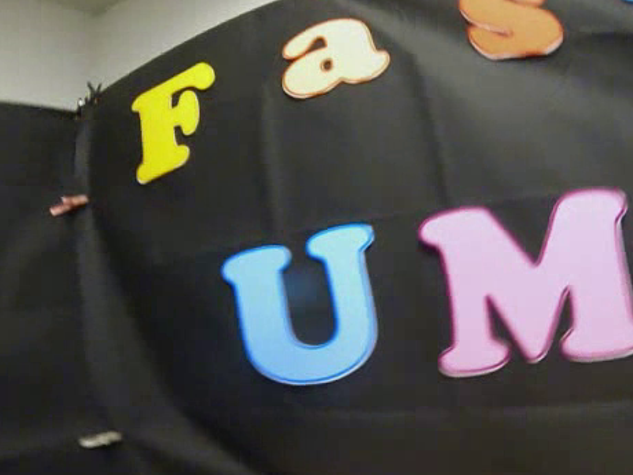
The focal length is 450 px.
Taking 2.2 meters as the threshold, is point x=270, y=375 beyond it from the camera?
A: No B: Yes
A
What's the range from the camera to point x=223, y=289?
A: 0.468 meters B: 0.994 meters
B
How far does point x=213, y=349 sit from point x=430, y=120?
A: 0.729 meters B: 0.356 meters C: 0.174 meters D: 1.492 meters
A
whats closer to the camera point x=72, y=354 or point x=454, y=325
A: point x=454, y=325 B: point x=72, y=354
A
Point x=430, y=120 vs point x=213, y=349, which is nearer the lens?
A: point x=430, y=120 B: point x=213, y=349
A
